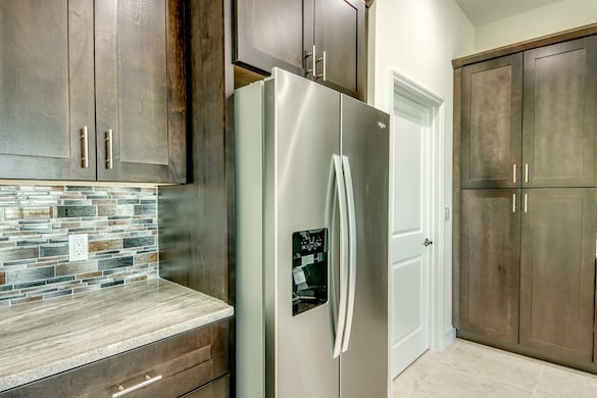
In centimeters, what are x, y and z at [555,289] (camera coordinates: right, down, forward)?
(195, 68, 252)

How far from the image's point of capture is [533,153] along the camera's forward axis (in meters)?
2.60

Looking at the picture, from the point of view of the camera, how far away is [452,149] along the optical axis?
295cm

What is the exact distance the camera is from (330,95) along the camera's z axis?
1371 millimetres

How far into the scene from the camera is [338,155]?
4.65 feet

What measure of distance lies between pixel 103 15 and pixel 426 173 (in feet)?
7.83

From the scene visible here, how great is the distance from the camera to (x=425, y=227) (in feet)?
9.03

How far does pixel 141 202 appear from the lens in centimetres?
164

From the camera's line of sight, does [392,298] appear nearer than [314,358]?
No

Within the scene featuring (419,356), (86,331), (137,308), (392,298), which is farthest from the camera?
(419,356)

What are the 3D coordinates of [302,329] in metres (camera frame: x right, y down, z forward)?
(0.02, 0.50, 1.28)

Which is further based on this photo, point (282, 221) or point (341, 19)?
point (341, 19)

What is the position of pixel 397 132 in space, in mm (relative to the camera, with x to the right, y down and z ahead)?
(732, -494, 2479)

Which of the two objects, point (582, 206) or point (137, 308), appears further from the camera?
point (582, 206)

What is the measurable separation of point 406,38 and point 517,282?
208 cm

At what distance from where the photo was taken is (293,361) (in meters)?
1.24

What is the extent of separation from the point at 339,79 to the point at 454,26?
1.95 metres

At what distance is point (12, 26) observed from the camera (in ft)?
3.36

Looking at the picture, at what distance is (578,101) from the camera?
2433 mm

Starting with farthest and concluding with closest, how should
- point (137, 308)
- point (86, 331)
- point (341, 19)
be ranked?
point (341, 19), point (137, 308), point (86, 331)

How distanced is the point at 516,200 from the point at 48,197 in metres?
3.06

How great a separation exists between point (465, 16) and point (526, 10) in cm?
52

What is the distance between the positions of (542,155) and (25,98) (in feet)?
10.2
